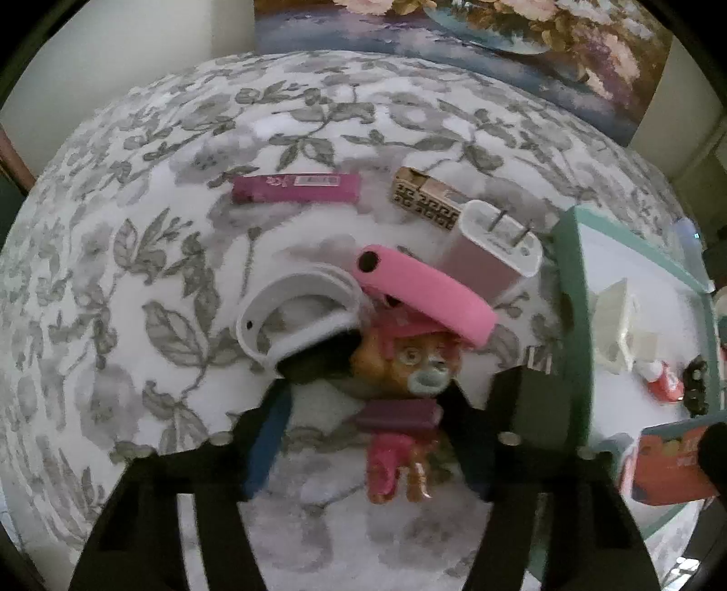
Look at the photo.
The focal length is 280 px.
Check: the point at [321, 157] nearer than 300 millimetres to camera?
yes
Which is closest to the camera between the point at [410, 290] and the point at [155, 295]? Tell me briefly.
The point at [410, 290] is closer to the camera.
What's the z-distance of the point at [458, 467] from the camera (mm)? Roughly is fine. Tell me briefly.
Somewhere near 115 millimetres.
Depth order question: does the point at [390, 523] come after the point at [216, 328] going away from the camera?
no
